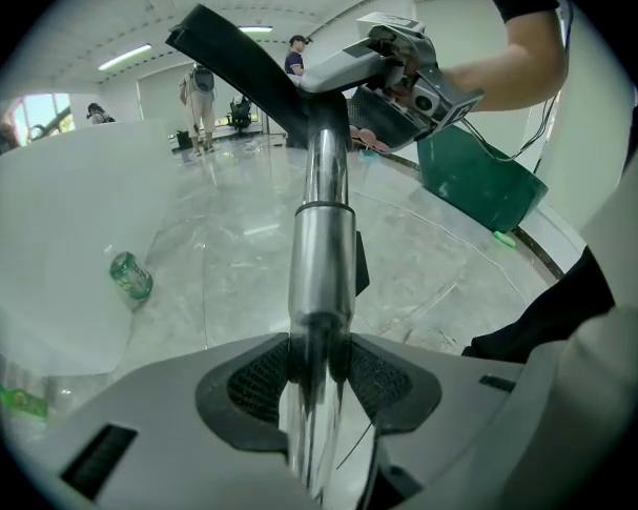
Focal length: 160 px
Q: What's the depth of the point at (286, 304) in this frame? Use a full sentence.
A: The point at (286, 304) appears at a camera distance of 41.9 centimetres.
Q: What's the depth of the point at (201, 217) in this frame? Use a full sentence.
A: The point at (201, 217) appears at a camera distance of 68.7 centimetres.
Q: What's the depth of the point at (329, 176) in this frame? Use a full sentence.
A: The point at (329, 176) appears at a camera distance of 10.9 centimetres.
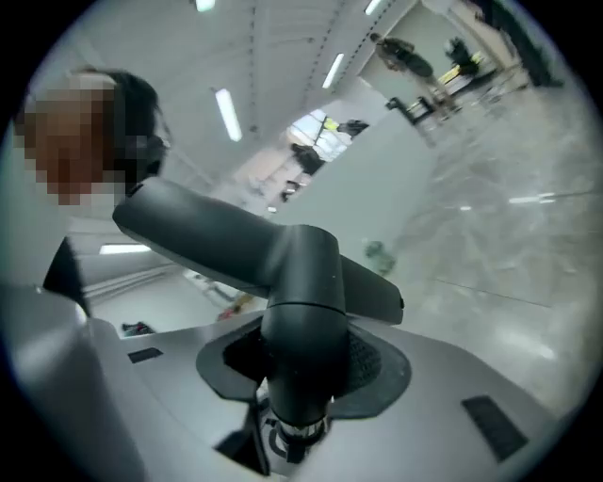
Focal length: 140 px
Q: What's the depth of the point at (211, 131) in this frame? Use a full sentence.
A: The point at (211, 131) appears at a camera distance of 213.5 centimetres.
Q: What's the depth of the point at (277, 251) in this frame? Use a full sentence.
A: The point at (277, 251) appears at a camera distance of 10.3 centimetres.
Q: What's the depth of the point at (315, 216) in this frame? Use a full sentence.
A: The point at (315, 216) appears at a camera distance of 62.6 centimetres.
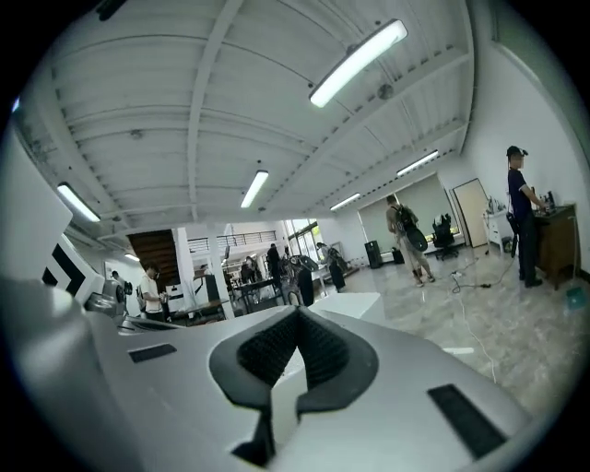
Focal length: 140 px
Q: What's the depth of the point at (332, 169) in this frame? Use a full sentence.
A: The point at (332, 169) appears at a camera distance of 276.5 centimetres.
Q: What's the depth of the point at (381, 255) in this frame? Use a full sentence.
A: The point at (381, 255) appears at a camera distance of 433.0 centimetres.
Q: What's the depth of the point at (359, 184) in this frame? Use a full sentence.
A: The point at (359, 184) appears at a camera distance of 337.0 centimetres.
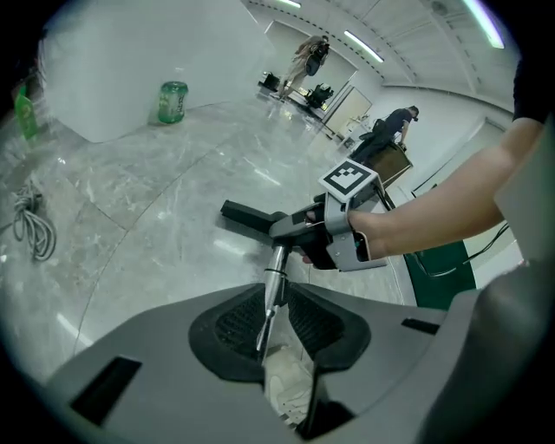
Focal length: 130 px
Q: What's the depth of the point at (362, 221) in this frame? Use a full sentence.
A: The point at (362, 221) appears at a camera distance of 16.0 centimetres.
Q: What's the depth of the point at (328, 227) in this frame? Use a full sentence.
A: The point at (328, 227) appears at a camera distance of 16.5 centimetres.
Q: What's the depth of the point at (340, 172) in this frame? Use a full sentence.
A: The point at (340, 172) appears at a camera distance of 18.6 centimetres.
